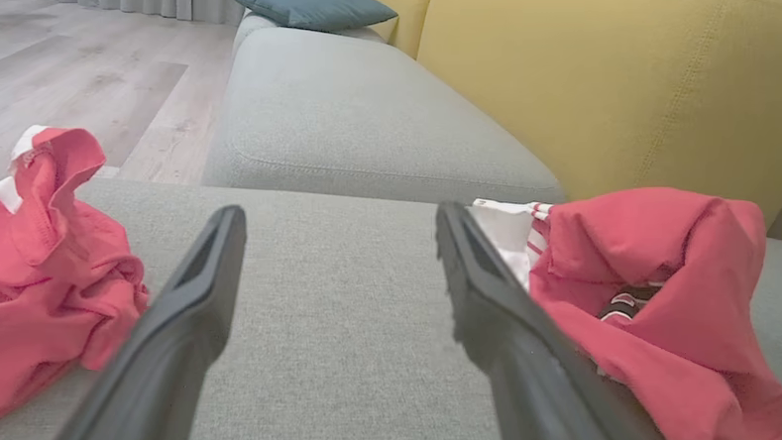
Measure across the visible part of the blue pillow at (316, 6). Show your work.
Actual span ≈ 53.8 cm
Opposite edges: (244, 6), (387, 6)
Span in pixels = 387 − 244 = 143 px
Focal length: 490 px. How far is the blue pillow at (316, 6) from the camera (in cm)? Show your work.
Depth = focal length × actual span / span in pixels = 490 × 53.8 / 143 = 184.3 cm
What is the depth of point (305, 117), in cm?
76.7
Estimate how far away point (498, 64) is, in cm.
110.5
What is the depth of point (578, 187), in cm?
79.2
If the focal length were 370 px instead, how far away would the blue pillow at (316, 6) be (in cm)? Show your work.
Depth = focal length × actual span / span in pixels = 370 × 53.8 / 143 = 139.2 cm
